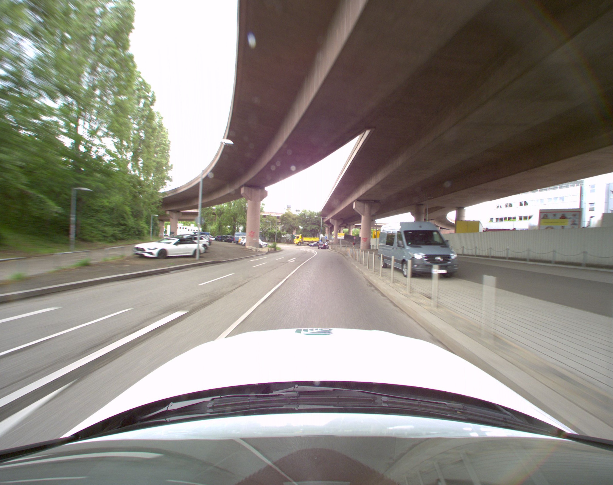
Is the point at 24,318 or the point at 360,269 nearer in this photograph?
the point at 24,318

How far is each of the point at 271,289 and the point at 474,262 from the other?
1645cm

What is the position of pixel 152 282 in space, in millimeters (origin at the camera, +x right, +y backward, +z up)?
(-5741, -8316, -1461)

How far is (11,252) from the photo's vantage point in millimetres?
11652

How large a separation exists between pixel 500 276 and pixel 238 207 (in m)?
72.5

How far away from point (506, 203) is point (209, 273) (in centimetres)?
8808

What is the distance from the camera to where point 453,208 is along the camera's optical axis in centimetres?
5278

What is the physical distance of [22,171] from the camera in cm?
993

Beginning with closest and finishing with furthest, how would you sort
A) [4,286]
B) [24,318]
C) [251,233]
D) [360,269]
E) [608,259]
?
[24,318], [4,286], [360,269], [608,259], [251,233]

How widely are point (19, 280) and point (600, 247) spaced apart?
29.7 meters

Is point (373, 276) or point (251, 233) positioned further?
point (251, 233)

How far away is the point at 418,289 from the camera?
709 cm

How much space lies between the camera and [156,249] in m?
14.5

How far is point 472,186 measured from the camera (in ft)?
107

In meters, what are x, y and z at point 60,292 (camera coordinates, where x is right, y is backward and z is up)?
(-7.17, -6.56, -1.45)

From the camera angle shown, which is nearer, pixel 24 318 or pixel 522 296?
pixel 24 318

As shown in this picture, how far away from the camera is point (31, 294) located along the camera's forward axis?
6123mm

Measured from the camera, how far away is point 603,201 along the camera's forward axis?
51052 millimetres

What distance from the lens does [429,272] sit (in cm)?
928

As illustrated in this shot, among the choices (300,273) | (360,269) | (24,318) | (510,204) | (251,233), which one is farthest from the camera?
(510,204)

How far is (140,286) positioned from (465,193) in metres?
43.2

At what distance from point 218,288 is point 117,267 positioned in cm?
672

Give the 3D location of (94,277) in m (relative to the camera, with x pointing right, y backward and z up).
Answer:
(-7.76, -8.23, -1.28)
